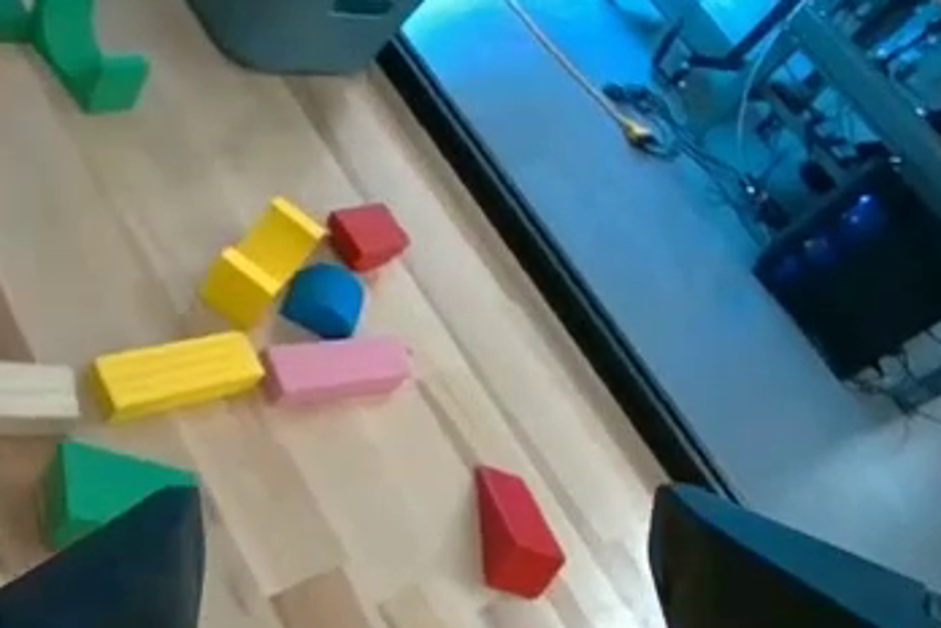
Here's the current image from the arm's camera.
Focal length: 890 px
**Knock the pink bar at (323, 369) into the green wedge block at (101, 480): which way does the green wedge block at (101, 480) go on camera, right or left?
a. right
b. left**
b.

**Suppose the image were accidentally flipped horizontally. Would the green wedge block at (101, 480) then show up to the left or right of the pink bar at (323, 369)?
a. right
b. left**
a.

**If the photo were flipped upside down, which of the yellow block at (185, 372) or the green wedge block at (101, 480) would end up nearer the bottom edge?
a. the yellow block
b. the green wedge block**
a.

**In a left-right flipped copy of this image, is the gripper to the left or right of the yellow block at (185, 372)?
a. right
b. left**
b.

